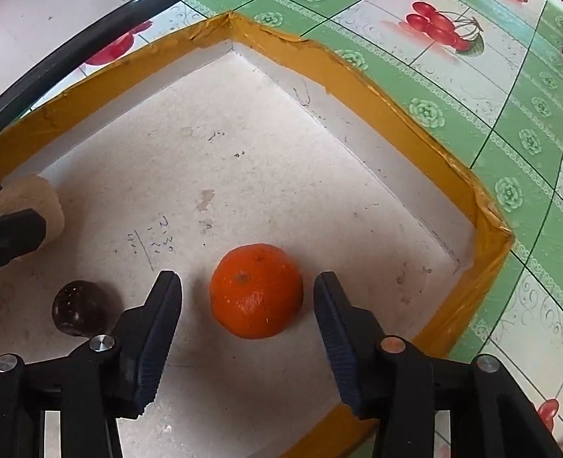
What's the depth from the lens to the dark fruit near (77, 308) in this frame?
About 11.4 centimeters
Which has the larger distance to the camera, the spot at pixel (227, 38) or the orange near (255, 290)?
The spot at pixel (227, 38)
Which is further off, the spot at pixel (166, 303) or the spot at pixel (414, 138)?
The spot at pixel (414, 138)
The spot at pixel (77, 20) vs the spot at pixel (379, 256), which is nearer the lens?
The spot at pixel (379, 256)
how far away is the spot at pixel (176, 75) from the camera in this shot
About 17.2 centimeters
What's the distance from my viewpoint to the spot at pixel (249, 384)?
About 12.5 centimeters
